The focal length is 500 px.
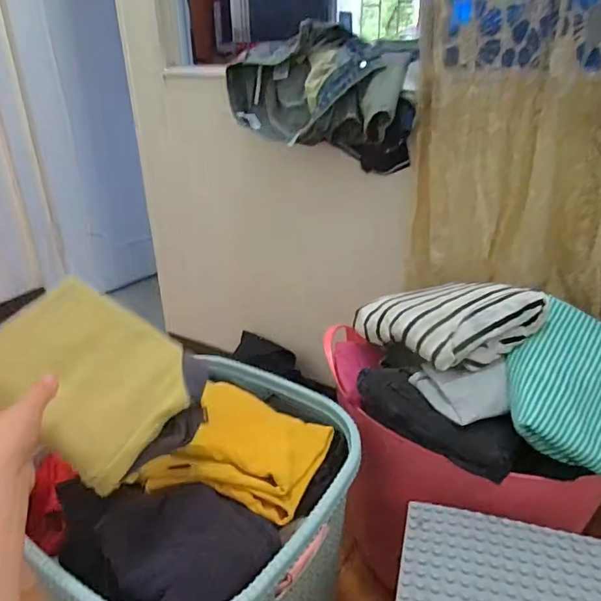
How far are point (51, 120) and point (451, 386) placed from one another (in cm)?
152.5

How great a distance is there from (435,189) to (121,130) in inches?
48.84

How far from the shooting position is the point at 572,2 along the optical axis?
2.258 feet

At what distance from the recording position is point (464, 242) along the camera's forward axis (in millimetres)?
901

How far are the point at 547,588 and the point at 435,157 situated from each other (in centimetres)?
63.8

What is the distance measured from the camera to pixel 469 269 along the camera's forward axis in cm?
91.1

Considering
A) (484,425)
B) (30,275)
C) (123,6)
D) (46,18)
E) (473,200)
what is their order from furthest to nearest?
(30,275)
(46,18)
(123,6)
(473,200)
(484,425)

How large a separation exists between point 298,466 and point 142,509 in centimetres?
19.1

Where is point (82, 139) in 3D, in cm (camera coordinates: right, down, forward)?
(-72.2, -53.4, 167.0)

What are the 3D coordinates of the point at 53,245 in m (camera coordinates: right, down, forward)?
(-0.841, -0.187, 1.710)

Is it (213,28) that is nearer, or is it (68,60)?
(68,60)

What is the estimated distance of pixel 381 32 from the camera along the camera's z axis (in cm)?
254.7

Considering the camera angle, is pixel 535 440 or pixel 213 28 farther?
pixel 213 28

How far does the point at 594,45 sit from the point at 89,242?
1573 mm

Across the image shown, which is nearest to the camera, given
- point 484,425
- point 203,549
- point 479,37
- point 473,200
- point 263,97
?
point 203,549

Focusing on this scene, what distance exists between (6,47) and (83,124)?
28.5cm

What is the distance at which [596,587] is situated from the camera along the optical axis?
559 millimetres

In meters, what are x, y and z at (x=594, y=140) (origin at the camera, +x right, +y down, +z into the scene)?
(0.445, -0.241, 0.760)

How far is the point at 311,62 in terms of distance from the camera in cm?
92.2

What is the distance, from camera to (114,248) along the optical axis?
1813 millimetres

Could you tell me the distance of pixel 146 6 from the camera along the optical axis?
1074 mm

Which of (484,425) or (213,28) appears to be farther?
(213,28)

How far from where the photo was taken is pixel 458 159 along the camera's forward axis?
0.845 meters
